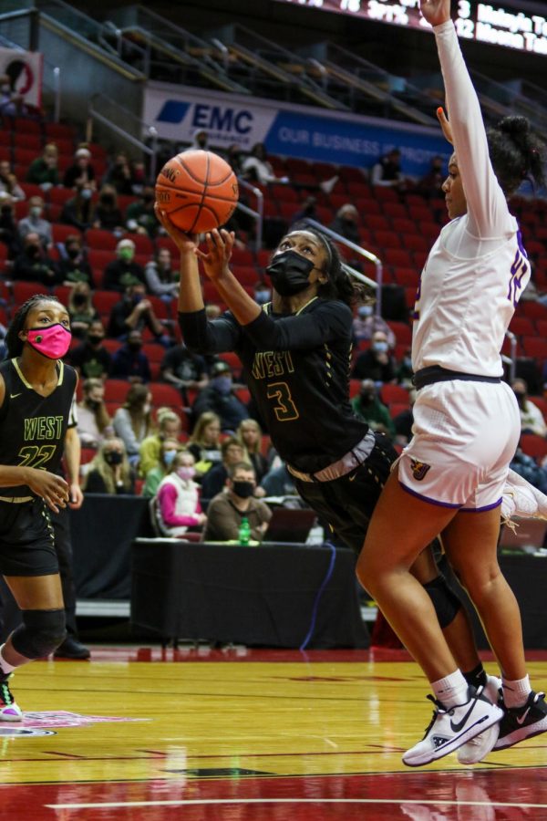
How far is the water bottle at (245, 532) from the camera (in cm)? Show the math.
Opposite edges: (244, 515), (244, 545)
Real span ≈ 22.1 cm
Span in the image = 545 - 515 = 30 px
Focal length ≈ 1330 px
Distance = focal length · real span / span in the image = 1330 · 22.1 / 30 = 979.8 cm
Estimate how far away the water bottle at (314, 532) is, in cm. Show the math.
Opposite edges: (316, 521), (316, 545)
Real span ≈ 20.2 cm
Span in the image = 545 - 521 = 24 px
Distance = focal length · real span / span in the image = 1330 · 20.2 / 24 = 1119.4 cm
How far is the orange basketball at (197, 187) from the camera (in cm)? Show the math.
Opposite edges: (196, 149), (196, 235)
Real span ≈ 28.3 cm
Span in the image = 235 - 149 = 86 px
Distance = focal length · real span / span in the image = 1330 · 28.3 / 86 = 437.7 cm
